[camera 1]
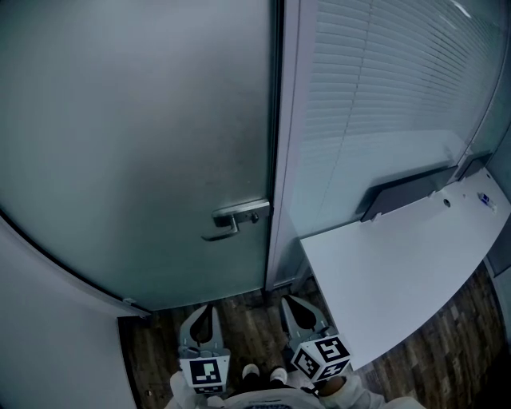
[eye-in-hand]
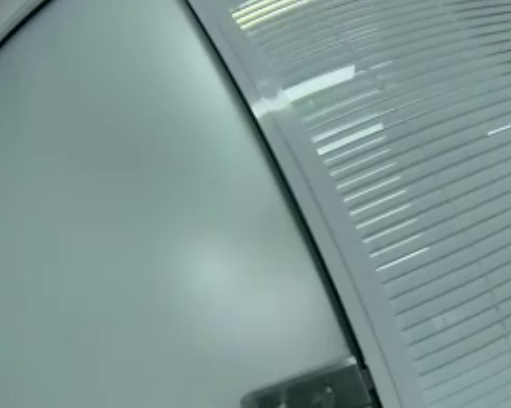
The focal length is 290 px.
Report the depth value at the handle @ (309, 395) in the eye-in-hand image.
12.4 inches.
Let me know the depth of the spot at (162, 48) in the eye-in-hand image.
22.1 inches.
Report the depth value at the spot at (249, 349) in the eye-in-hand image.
14.3 inches.
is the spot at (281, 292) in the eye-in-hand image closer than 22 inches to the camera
Yes.
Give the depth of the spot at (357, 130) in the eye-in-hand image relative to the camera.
16.6 inches.
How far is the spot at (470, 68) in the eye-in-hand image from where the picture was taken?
16.6 inches.
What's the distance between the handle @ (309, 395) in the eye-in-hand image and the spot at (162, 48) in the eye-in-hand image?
26.1 inches.
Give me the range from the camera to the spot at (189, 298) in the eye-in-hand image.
15.8 inches.
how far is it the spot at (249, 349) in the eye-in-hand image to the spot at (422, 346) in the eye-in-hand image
9.3 inches.
